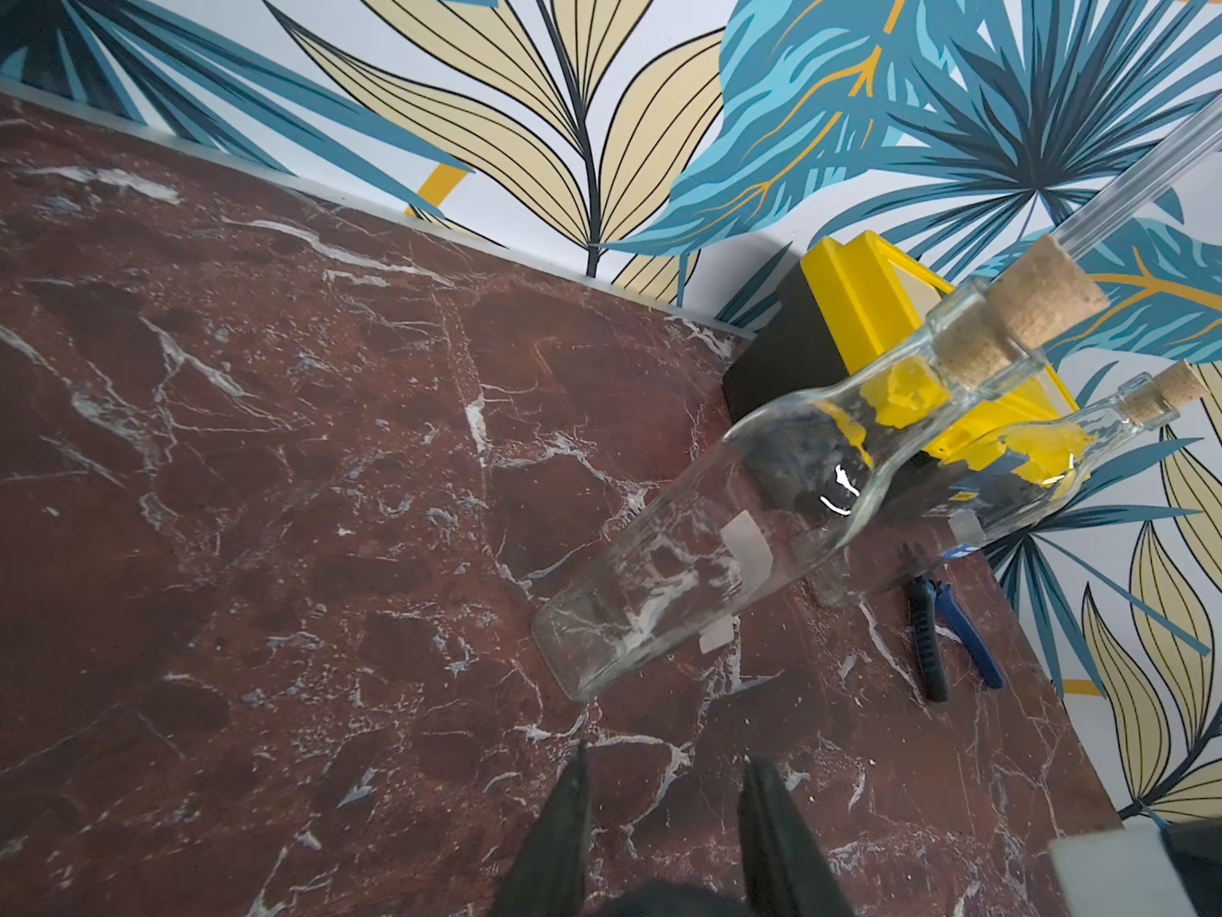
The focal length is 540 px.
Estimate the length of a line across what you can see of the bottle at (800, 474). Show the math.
Real size ≈ 27.3 cm
Edges: (563, 686), (1057, 246)
Size in pixels = √((1057 - 563)² + (686 - 246)²) = 662 px
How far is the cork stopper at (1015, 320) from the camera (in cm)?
13.5
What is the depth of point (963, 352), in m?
0.144
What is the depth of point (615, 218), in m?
0.489
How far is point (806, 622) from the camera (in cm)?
43.8
